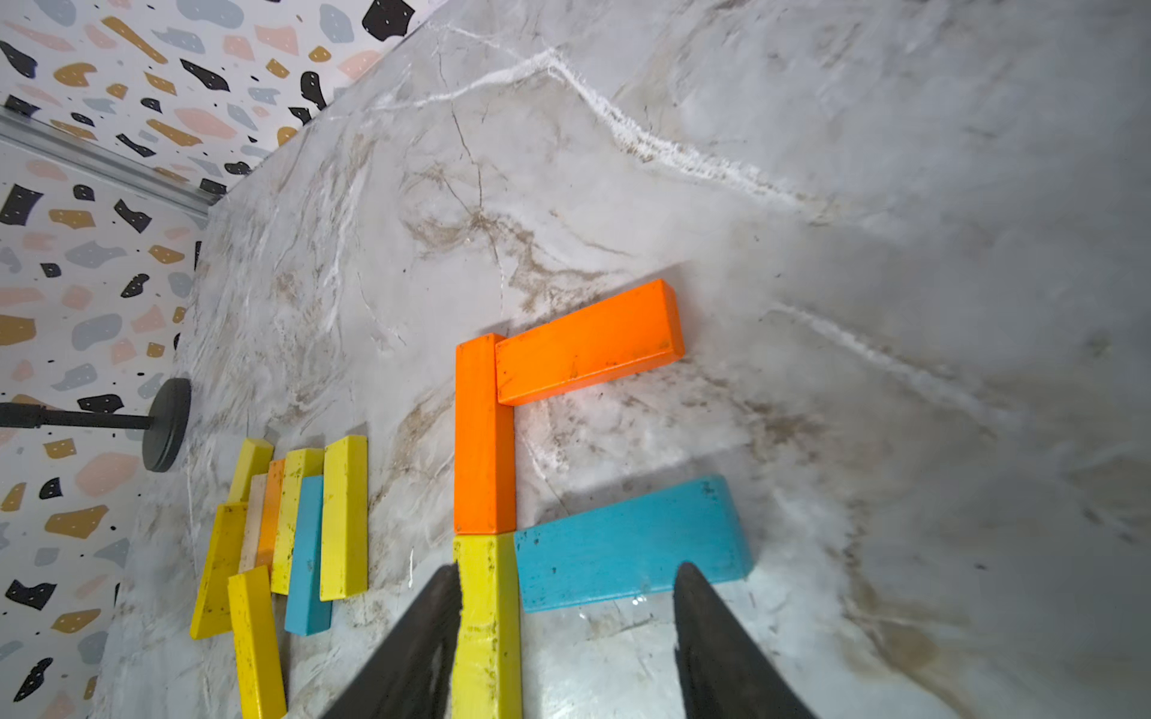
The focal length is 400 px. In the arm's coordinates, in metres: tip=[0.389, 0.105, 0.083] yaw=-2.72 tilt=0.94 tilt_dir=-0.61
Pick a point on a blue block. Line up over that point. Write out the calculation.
Blue block: pixel (613, 552)
Where the gripper would land: (657, 559)
Offset right in the picture: about -0.017 m
Offset up in the picture: about 0.000 m
Picture right, in the arm's axes = (cos(yaw), sin(yaw)) = (cos(-2.72), sin(-2.72)) = (-0.912, -0.409)
Picture up, in the arm's axes = (-sin(yaw), cos(yaw)) = (0.409, -0.912)
Move = offset right * picture right + offset up * picture up = -0.017 * (-0.912, -0.409) + 0.000 * (0.409, -0.912) = (0.016, 0.007) m
Target = tip + move = (0.389, 0.105) + (0.016, 0.007) = (0.405, 0.112) m
Distance to move = sqrt(0.016^2 + 0.007^2) = 0.017 m
Lined up already (within 0.02 m)? 0.017 < 0.02, so yes
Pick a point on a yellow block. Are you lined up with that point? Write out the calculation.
Yellow block: pixel (345, 455)
Where the gripper would land: (657, 559)
Offset right in the picture: about -0.212 m
Offset up in the picture: about 0.039 m
Picture right, in the arm's axes = (cos(yaw), sin(yaw)) = (cos(-2.72), sin(-2.72)) = (-0.912, -0.409)
Picture up, in the arm's axes = (-sin(yaw), cos(yaw)) = (0.409, -0.912)
Move = offset right * picture right + offset up * picture up = -0.212 * (-0.912, -0.409) + 0.039 * (0.409, -0.912) = (0.209, 0.051) m
Target = tip + move = (0.389, 0.105) + (0.209, 0.051) = (0.598, 0.156) m
Distance to move = sqrt(0.209^2 + 0.051^2) = 0.215 m
Lined up (within 0.02 m)? 0.215 >= 0.02, so no
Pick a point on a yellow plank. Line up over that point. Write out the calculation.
Yellow plank: pixel (210, 615)
Where the gripper would land: (657, 559)
Offset right in the picture: about -0.364 m
Offset up in the picture: about -0.069 m
Picture right, in the arm's axes = (cos(yaw), sin(yaw)) = (cos(-2.72), sin(-2.72)) = (-0.912, -0.409)
Picture up, in the arm's axes = (-sin(yaw), cos(yaw)) = (0.409, -0.912)
Move = offset right * picture right + offset up * picture up = -0.364 * (-0.912, -0.409) + (-0.069) * (0.409, -0.912) = (0.304, 0.212) m
Target = tip + move = (0.389, 0.105) + (0.304, 0.212) = (0.693, 0.317) m
Distance to move = sqrt(0.304^2 + 0.212^2) = 0.371 m
Lined up already (within 0.02 m)? 0.371 >= 0.02, so no
